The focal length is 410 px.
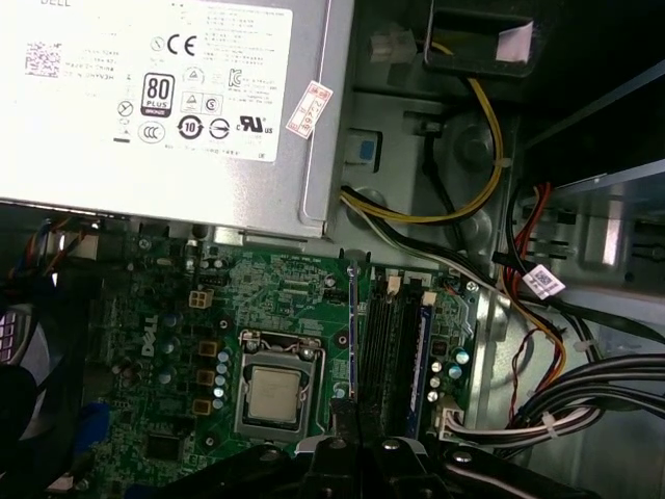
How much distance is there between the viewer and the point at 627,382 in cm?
18.6

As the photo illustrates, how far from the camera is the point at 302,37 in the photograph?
0.11 metres

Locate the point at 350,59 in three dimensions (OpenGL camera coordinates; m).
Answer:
(0.006, 0.059, -0.124)

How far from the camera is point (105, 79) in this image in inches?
4.53

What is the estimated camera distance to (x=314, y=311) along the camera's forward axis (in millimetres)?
255

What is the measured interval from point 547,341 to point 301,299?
162 mm

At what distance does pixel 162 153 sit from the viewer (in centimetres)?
11.5

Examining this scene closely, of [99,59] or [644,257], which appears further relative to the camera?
[644,257]

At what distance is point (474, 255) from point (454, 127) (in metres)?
0.08

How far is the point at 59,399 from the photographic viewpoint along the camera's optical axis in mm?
204

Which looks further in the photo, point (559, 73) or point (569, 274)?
point (569, 274)

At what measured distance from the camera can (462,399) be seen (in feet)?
0.81

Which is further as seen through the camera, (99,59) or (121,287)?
(121,287)

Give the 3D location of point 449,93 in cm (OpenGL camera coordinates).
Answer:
(7.1, 9.6, -24.4)

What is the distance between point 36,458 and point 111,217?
13.1 cm

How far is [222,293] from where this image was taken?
257mm

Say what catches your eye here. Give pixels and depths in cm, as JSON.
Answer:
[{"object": "power supply", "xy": [157, 94], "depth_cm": 11.5}]

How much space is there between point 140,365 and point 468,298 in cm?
20.9
